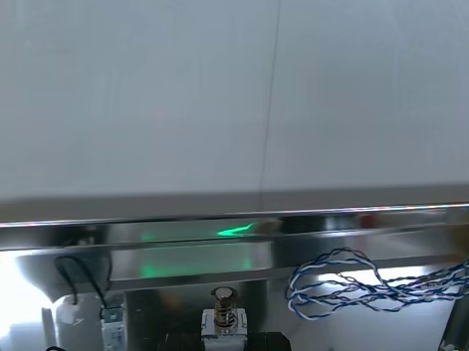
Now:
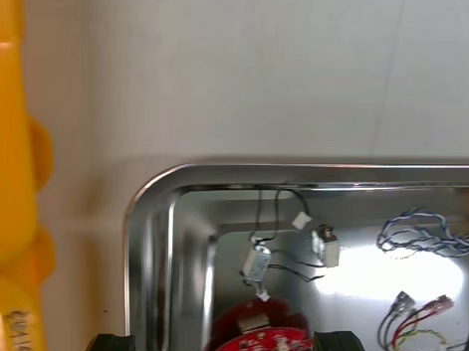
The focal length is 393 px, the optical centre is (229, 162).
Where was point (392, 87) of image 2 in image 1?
[283, 97]
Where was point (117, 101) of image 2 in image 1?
out of view
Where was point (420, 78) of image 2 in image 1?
[323, 84]
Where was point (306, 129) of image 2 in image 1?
[161, 158]
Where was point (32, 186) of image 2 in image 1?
out of view
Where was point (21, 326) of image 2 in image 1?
out of view
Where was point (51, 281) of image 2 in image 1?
out of view
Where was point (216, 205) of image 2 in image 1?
[46, 260]
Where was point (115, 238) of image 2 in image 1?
out of view
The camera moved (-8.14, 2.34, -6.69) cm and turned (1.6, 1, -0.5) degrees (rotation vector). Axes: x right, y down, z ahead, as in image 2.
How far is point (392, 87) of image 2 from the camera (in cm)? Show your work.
Match in image 1: (283, 97)
Lens distortion: small
Corrected for the turn = (283, 97) rotated by (-1.6, -1, 0.5) degrees = (276, 109)
Parallax in x = 276 - 392 = -116 px
Pixels from centre = 276 - 229 = 47 px
Depth = (focal length × move right - pixels from centre × move ahead) / parallax = (393 × (-8.14) - 47 × (-6.69)) / (-116) = (-3199.02 - (-314.43)) / (-116) = -2884.59 / (-116) = 24.9 cm
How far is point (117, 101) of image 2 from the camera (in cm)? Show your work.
Match in image 1: out of view, so can't triangulate
Depth by eye ≈ 21.4 cm
